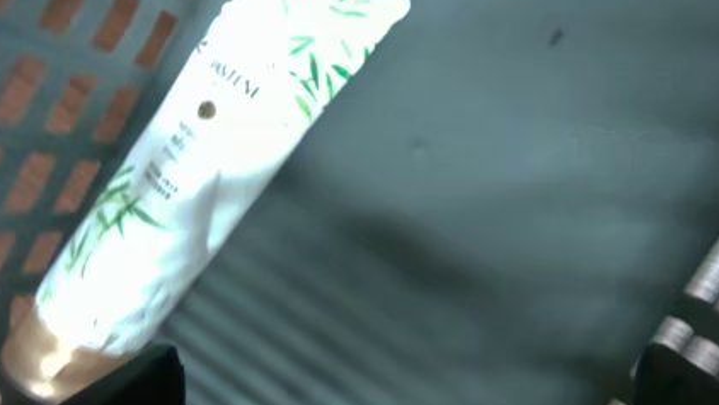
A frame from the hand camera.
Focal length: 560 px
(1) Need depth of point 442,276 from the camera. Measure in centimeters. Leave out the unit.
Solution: 23.7
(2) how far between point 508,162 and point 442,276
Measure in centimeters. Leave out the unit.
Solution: 5.6
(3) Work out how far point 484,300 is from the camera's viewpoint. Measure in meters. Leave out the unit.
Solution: 0.233
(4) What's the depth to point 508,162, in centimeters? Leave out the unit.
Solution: 22.9
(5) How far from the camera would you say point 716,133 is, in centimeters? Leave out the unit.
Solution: 20.6
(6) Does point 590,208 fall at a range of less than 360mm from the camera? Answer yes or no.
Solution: yes
